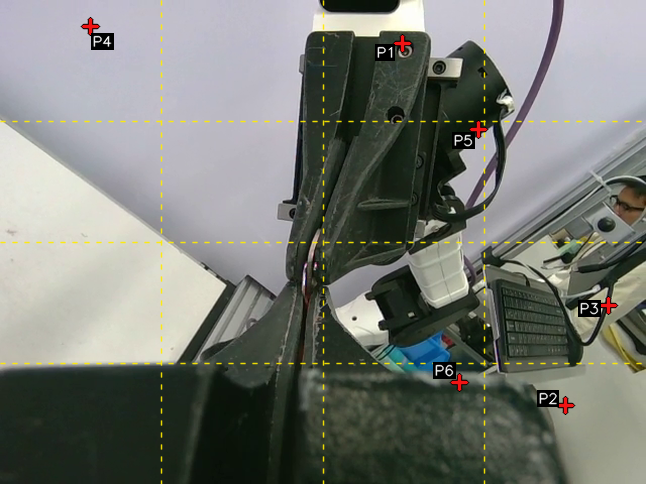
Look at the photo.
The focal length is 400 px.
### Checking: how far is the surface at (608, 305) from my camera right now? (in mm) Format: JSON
{"result_mm": 451}

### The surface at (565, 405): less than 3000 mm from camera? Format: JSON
{"result": true}

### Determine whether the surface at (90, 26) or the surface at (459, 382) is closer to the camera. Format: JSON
{"result": "surface at (459, 382)"}

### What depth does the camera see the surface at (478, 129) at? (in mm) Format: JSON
{"result_mm": 263}

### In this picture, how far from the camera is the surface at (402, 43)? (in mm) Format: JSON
{"result_mm": 176}

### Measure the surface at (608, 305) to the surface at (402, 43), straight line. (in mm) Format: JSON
{"result_mm": 432}

